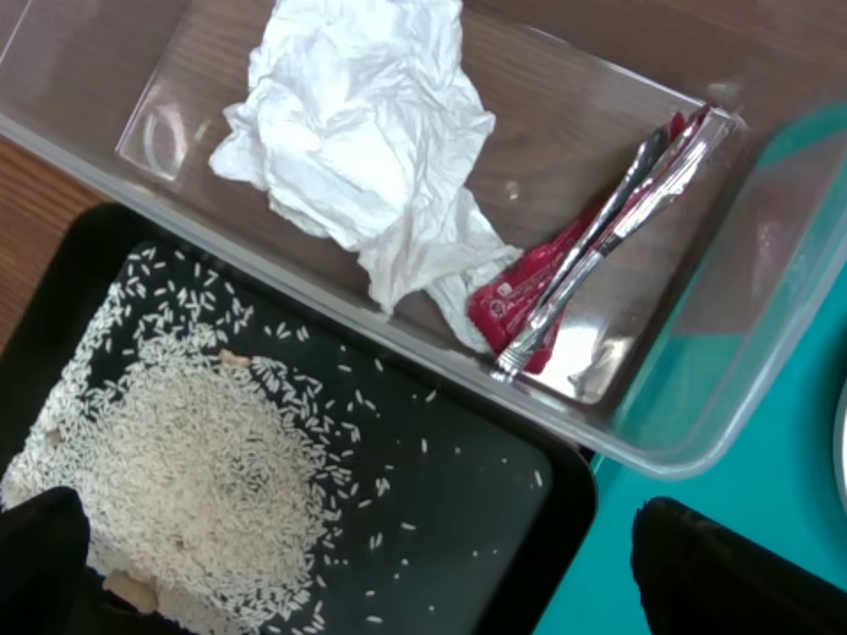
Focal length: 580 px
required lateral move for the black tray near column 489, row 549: right
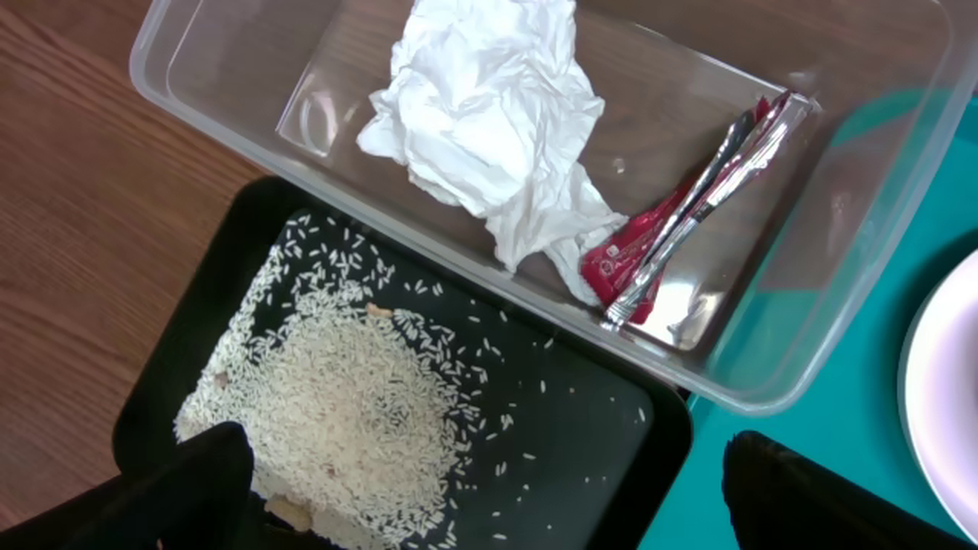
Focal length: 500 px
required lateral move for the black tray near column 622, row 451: right
